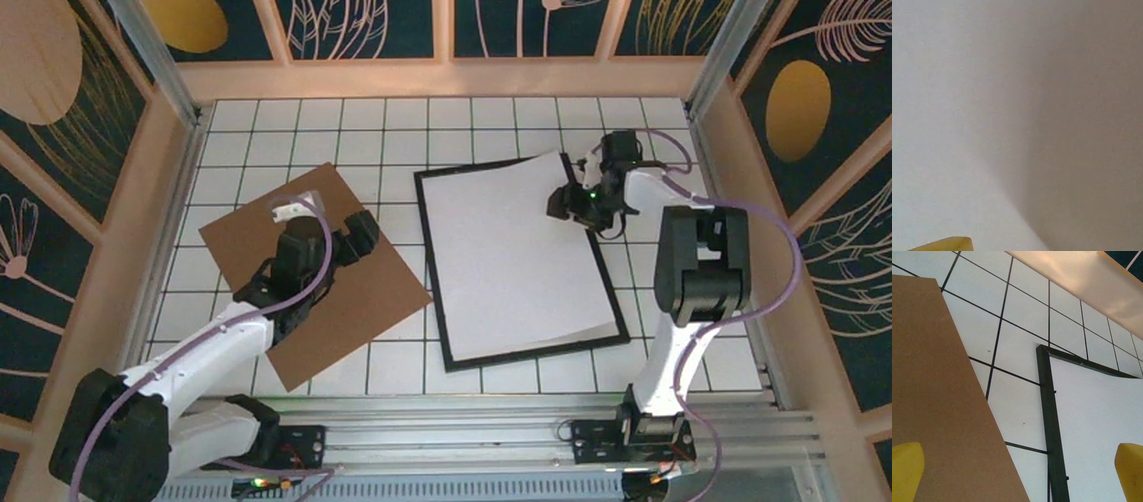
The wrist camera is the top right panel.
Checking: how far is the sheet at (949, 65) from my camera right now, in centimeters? Approximately 15.1 centimeters.
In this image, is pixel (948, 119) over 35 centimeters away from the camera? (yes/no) No
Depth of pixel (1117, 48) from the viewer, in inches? I'd say 4.5 inches.
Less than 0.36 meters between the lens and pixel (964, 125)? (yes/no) Yes
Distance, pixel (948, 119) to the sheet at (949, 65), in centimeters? Close to 2.1 centimeters.
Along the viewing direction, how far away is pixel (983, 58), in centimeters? Close to 14.1 centimeters.
